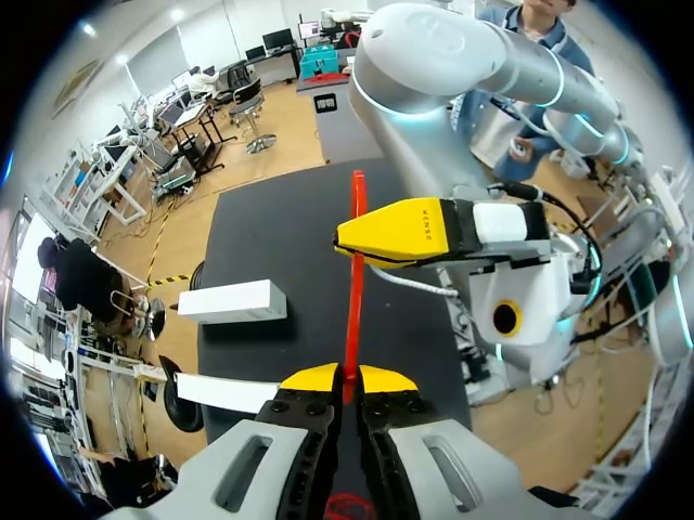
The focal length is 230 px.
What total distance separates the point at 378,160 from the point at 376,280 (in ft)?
1.54

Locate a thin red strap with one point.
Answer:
(354, 271)

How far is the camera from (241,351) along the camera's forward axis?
1.697 feet

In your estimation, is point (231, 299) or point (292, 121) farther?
point (292, 121)

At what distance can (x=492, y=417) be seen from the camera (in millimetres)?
968

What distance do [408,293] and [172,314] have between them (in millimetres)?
1848

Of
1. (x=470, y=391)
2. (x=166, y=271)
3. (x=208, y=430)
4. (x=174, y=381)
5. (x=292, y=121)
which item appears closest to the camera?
(x=208, y=430)

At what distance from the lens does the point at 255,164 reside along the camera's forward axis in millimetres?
2085

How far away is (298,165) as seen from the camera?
199.2 cm

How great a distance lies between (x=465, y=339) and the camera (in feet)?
3.55

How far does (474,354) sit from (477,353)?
20 millimetres

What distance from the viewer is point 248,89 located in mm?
1432

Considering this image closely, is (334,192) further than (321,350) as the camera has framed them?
Yes

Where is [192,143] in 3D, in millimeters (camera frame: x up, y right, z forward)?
(1341, -1717, 1754)

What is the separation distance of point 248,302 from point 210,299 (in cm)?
11.1

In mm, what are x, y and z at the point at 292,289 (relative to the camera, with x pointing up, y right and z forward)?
(-57, -156, 583)

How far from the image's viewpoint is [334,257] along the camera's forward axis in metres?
0.61

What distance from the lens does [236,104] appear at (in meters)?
1.52
